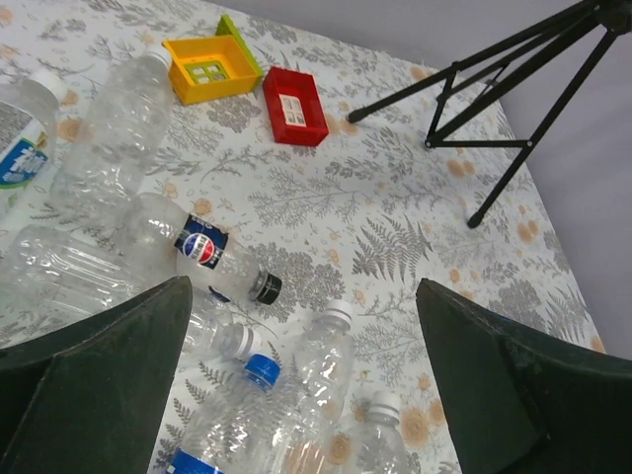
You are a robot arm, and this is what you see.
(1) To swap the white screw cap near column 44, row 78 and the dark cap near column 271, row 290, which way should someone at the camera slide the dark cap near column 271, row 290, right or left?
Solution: left
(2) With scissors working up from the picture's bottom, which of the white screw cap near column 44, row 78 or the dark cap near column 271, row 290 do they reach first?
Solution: the dark cap
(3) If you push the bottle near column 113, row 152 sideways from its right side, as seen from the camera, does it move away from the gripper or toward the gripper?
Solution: away from the gripper
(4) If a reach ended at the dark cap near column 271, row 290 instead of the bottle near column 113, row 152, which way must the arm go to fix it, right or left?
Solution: left
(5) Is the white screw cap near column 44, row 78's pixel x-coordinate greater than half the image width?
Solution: no
